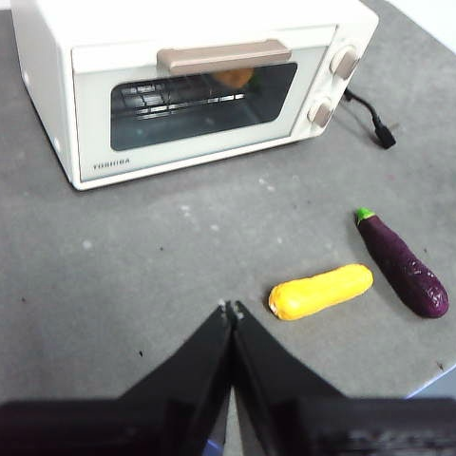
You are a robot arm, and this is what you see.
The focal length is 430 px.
Question: How far from the camera would you say the potato is? No need to be exact. Use a full sentence.
Answer: The photo places the potato at a depth of 47cm.

Question: How much jaw opening does the dark purple eggplant-like vegetable require? No need to be exact. Use a full sentence.
Answer: The physical width of the dark purple eggplant-like vegetable comes out to 4cm.

Question: The yellow corn cob — how wide is it in reality? No need to be exact. Use a full sentence.
Answer: For the yellow corn cob, the width is 4cm.

Question: Give me a length estimate for the dark purple eggplant-like vegetable. No need to be exact. Use a full sentence.
Answer: Lengthwise, the dark purple eggplant-like vegetable comes in at around 16cm.

Question: i need the depth for the dark purple eggplant-like vegetable
No need to be exact. Use a full sentence.
Answer: The distance between the camera and the dark purple eggplant-like vegetable comes out to 51cm.

